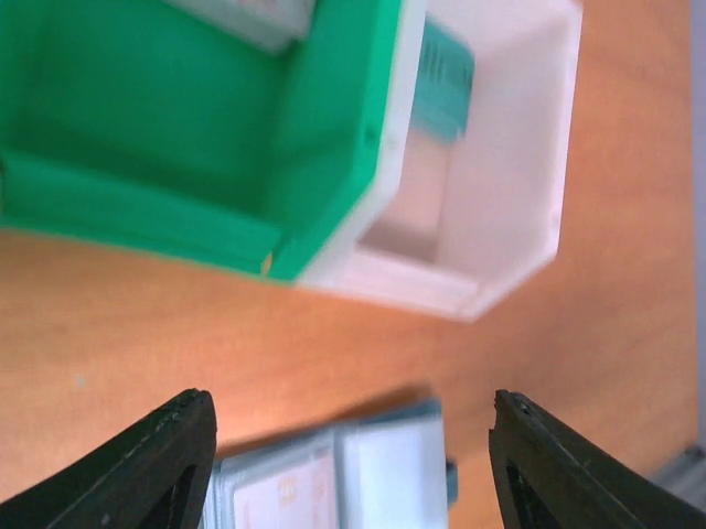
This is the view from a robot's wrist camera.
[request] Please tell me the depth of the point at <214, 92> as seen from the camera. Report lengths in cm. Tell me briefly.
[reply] The point at <214, 92> sits 20.1 cm from the camera.
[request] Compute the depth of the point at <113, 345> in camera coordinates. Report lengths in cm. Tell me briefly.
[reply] Along the camera's viewing axis, the point at <113, 345> is 17.8 cm out.
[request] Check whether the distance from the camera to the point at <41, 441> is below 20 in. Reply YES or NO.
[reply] YES
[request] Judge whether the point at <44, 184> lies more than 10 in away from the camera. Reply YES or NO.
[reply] NO
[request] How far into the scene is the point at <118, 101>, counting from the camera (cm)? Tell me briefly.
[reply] The point at <118, 101> sits 17.9 cm from the camera.
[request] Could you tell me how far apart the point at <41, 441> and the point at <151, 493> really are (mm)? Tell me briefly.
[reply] Measured in 3D, the distance from the point at <41, 441> to the point at <151, 493> is 128 mm.
